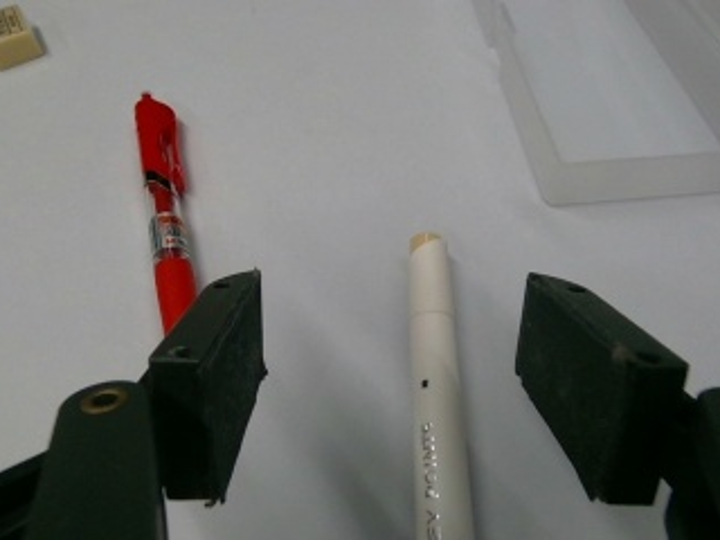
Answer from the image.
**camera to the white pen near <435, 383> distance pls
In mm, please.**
127

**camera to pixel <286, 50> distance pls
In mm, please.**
226

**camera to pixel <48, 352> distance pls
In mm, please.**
148

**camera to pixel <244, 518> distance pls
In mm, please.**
120

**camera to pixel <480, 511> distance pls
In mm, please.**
118

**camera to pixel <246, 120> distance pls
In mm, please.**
201

